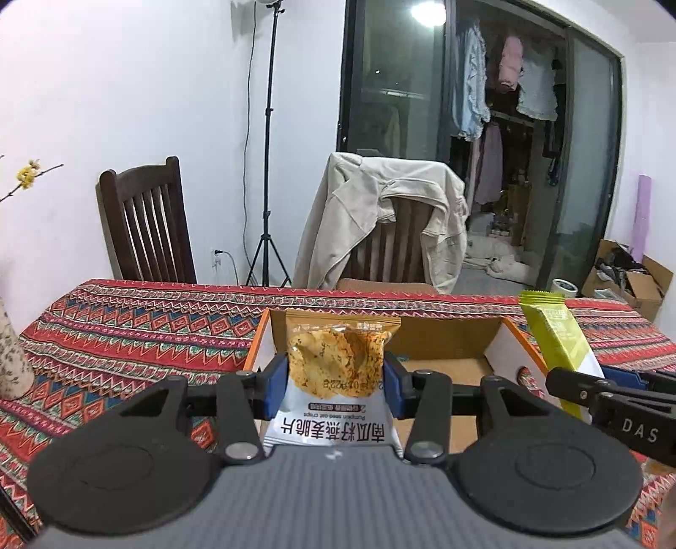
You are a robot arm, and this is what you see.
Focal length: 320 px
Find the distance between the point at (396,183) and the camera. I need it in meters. Approx. 1.027m
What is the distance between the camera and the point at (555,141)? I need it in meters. Approx. 2.654m
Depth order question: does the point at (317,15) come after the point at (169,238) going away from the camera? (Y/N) Y
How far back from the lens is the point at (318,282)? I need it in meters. Approx. 1.089m
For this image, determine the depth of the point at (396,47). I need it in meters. Approx. 1.522m
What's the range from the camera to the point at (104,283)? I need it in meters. Approx. 0.539m
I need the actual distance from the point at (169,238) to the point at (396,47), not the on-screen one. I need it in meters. Approx. 1.695m
